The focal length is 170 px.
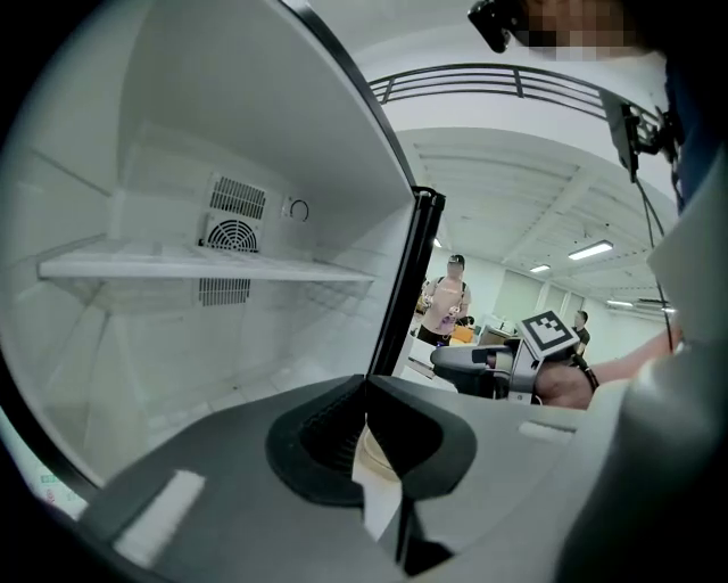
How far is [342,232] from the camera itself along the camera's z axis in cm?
33.5

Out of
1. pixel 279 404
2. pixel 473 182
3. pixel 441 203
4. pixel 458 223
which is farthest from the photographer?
pixel 458 223

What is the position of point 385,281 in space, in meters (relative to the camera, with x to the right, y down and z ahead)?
(0.038, -0.015, 0.303)

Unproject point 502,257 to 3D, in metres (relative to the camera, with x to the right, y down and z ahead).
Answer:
(4.099, -0.956, 4.229)

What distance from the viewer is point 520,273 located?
3.93 m

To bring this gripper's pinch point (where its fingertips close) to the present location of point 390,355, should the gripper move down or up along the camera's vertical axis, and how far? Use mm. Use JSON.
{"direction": "down", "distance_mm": 81}

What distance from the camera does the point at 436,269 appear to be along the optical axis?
5036 millimetres

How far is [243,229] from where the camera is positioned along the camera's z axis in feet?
0.76

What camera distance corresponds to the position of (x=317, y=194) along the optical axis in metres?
0.32

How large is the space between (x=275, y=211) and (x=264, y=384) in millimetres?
331

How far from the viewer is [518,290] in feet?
12.95

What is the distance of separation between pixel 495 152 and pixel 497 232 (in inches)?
98.51

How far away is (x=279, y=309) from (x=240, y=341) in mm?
103

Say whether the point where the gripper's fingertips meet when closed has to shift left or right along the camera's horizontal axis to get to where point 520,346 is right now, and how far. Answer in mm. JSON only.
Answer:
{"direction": "right", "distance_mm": 178}

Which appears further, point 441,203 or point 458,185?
point 458,185

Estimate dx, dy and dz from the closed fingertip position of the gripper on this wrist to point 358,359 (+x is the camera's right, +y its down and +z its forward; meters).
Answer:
(-0.017, 0.086, 0.222)

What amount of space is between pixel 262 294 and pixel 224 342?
11.4 centimetres

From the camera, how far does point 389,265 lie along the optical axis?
0.979 feet

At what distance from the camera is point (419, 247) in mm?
295

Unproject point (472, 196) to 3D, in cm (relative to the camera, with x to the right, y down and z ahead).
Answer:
(179.9, -154.9, 234.9)

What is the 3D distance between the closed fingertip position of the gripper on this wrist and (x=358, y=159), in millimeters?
226

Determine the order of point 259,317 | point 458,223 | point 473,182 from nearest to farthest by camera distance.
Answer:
point 259,317 → point 473,182 → point 458,223

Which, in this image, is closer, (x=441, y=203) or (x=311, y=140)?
(x=311, y=140)

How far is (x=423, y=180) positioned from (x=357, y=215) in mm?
2696

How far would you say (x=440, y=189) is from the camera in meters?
2.53

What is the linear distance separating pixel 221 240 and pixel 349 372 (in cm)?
33.6

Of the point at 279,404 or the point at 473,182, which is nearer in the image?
the point at 279,404
